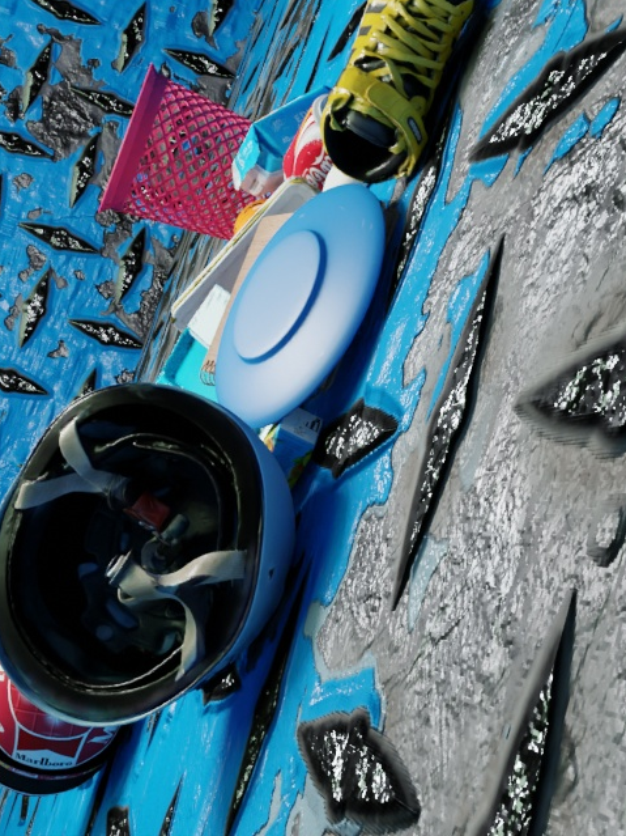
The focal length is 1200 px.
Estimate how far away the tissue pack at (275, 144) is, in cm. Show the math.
Endpoints: (322, 87), (264, 197)
Real size ~ 13.8 cm
Apparent size = sqrt((322 - 264)**2 + (197 - 87)**2) = 124 px
Depth = focal length * real size / apparent size = 1200 * 13.8 / 124 = 133.5 cm
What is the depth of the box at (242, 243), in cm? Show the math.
Endpoints: (304, 182), (176, 326)
Real size ~ 20.1 cm
Apparent size = sqrt((304 - 176)**2 + (326 - 182)**2) = 193 px
Depth = focal length * real size / apparent size = 1200 * 20.1 / 193 = 125.0 cm
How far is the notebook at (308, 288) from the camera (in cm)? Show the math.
Endpoints: (368, 186), (241, 418)
Real size ~ 22.9 cm
Apparent size = sqrt((368 - 241)**2 + (418 - 186)**2) = 264 px
Depth = focal length * real size / apparent size = 1200 * 22.9 / 264 = 104.1 cm
